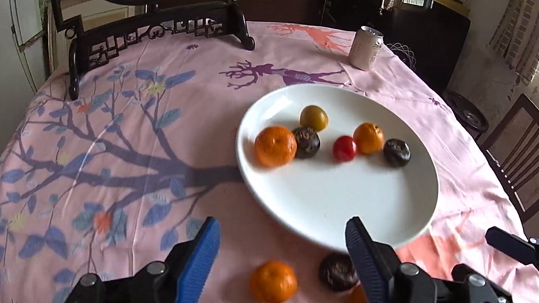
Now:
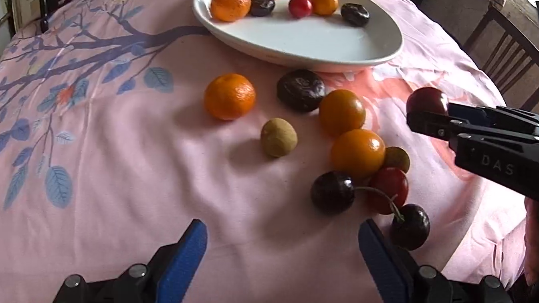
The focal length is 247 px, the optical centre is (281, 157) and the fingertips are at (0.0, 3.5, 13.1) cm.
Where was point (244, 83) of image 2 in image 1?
[287, 276]
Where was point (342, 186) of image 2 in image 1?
out of view
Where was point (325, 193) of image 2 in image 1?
out of view
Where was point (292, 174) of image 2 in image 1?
out of view
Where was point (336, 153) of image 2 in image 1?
out of view
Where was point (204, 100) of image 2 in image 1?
[250, 285]
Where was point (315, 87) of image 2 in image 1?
[352, 273]
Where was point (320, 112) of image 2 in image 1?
[351, 295]
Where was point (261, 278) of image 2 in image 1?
out of view
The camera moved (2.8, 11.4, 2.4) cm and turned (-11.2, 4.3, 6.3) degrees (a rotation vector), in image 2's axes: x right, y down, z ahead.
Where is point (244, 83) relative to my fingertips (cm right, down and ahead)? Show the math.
Same point in image 1: (287, 276)
Lens distortion: too large to triangulate
Depth ≈ 17.1 cm
Right of the camera ≈ -2.7 cm
Down from the camera ≈ -5.3 cm
Offset = (right, down, depth) − fingertips = (-2.7, -5.3, 17.1) − (0.0, 3.5, 13.1) = (-2.7, -8.8, 4.0) cm
Between the fingers? no
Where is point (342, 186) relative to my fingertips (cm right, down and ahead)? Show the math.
Same point in image 1: out of view, so can't triangulate
Depth ≈ 14.1 cm
Right of the camera = (x − centre x) × depth ÷ focal length = (342 − 281) × 14.1 ÷ 247 = 3.5 cm
Down from the camera = (y − centre y) × depth ÷ focal length = (186 − 157) × 14.1 ÷ 247 = 1.7 cm
Offset = (right, down, depth) − fingertips = (3.5, 1.7, 14.1) − (0.0, 3.5, 13.1) = (3.5, -1.8, 1.0) cm
Between the fingers? maybe
